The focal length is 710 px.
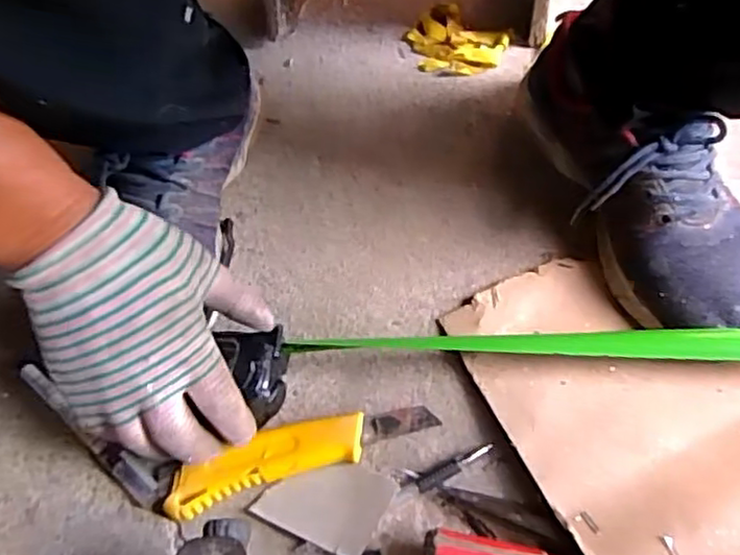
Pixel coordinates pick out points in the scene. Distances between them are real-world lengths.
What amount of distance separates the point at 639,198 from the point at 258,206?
0.287m

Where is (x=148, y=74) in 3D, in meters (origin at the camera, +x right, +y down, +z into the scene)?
(-0.124, -0.114, 0.405)

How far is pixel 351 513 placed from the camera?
1.405 ft

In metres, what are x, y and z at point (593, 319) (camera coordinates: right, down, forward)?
(0.158, 0.030, 0.492)

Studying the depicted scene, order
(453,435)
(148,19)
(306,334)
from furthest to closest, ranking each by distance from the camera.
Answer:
(306,334) > (453,435) > (148,19)

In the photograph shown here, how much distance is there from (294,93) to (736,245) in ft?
1.249

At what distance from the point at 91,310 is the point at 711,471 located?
1.210 ft

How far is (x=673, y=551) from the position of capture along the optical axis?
382 millimetres

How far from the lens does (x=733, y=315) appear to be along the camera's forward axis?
0.448 meters

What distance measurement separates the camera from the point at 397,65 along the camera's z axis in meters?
0.640

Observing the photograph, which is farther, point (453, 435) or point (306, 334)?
point (306, 334)

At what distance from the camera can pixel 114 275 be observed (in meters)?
0.387

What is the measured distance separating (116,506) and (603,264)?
1.193ft

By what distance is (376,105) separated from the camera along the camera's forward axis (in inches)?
24.45

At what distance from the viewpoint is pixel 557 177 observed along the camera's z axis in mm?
574

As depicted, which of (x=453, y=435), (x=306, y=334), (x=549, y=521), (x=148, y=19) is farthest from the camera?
(x=306, y=334)

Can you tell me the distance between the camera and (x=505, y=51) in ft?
2.073

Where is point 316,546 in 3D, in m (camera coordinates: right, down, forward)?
(-0.032, 0.161, 0.425)

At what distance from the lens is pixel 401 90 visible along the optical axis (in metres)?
0.627

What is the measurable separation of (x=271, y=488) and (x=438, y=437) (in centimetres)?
11.0

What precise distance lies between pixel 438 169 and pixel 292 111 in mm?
141

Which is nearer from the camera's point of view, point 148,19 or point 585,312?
point 148,19

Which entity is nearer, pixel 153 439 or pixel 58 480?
pixel 153 439
